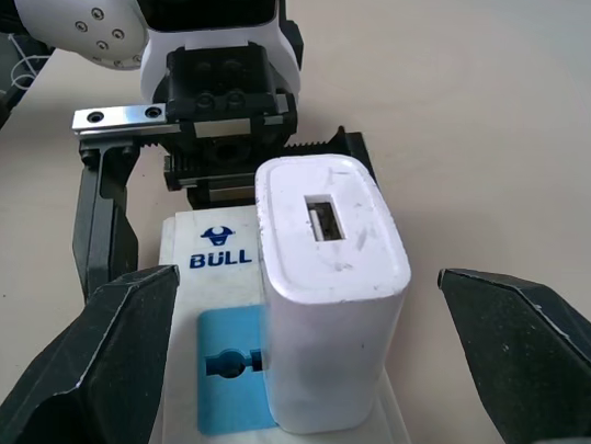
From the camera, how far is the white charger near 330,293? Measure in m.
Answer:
0.075 metres
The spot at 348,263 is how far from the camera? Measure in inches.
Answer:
3.1 inches
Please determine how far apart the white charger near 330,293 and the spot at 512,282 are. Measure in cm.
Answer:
3.7 centimetres
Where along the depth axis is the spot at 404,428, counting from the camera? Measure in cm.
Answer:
10.5 centimetres
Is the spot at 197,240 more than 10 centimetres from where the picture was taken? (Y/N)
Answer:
Y
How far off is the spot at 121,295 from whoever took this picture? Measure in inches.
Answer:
2.9 inches
